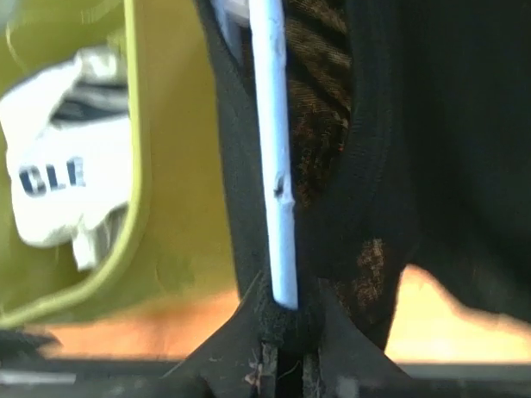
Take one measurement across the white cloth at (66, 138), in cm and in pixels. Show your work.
Actual span ≈ 20.4 cm
Endpoints: (59, 65), (79, 268)
Apparent span = √((79 - 59)² + (268 - 65)²) = 204 px
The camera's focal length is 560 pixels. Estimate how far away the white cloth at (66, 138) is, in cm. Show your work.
Distance from the camera = focal length × actual span / apparent span = 560 × 20.4 / 204 = 56.0 cm
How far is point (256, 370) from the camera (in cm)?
8.4
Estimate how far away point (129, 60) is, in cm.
40.4
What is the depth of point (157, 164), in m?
0.394
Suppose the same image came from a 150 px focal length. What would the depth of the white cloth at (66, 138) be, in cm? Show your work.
Distance from the camera = focal length × actual span / apparent span = 150 × 20.4 / 204 = 15.0 cm
